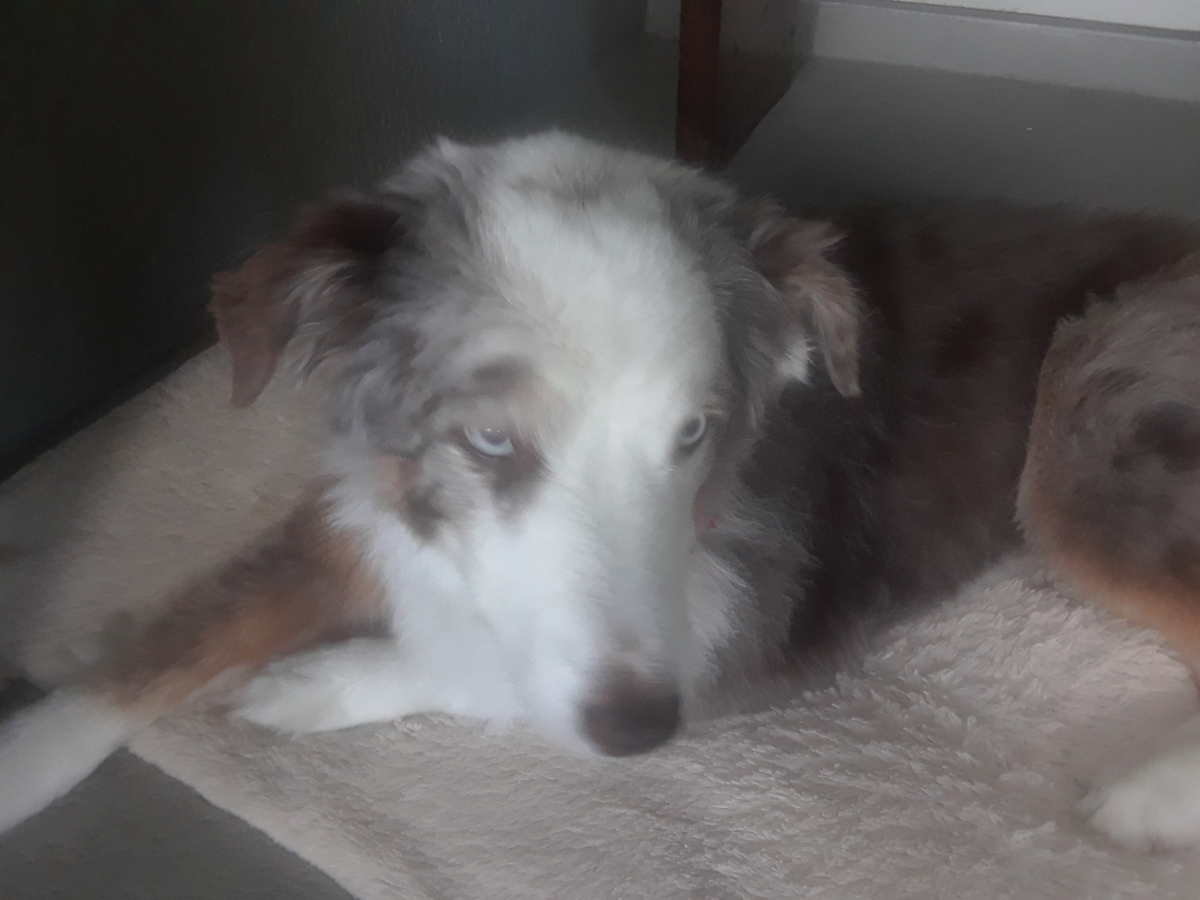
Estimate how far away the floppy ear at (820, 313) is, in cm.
47.0
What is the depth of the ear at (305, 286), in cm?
43.0
